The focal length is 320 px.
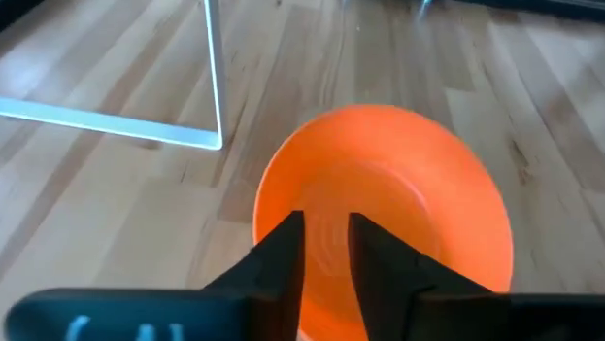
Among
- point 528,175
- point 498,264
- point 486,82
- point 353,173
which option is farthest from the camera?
point 486,82

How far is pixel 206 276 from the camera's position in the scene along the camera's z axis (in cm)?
16.4

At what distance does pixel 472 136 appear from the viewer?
0.251 m

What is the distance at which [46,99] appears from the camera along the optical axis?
22.7cm

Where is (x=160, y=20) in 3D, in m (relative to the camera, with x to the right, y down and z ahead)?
(-0.137, -0.145, 0.304)

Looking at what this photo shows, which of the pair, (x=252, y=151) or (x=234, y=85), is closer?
(x=252, y=151)

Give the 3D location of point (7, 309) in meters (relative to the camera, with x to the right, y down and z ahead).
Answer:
(-0.138, 0.065, 0.146)

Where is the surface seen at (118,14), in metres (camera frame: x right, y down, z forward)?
(-0.177, -0.151, 0.304)

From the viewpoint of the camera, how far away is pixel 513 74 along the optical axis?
0.312 m

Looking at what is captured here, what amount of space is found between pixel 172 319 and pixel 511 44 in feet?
1.407

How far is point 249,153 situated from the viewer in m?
0.217

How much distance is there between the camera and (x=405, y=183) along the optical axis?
0.486ft

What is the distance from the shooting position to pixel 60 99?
229 mm

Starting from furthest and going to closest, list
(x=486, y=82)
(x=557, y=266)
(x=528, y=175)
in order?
(x=486, y=82) > (x=528, y=175) > (x=557, y=266)

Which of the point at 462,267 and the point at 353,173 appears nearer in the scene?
the point at 462,267

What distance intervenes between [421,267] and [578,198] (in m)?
0.231

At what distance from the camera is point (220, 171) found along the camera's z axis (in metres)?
0.206

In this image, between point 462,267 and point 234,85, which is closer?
point 462,267

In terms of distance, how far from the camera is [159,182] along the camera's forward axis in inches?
7.70

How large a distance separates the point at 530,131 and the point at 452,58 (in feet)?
0.348

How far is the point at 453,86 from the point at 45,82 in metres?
0.337

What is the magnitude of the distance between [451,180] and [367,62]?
189 millimetres

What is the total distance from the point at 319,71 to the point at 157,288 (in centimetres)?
21.1
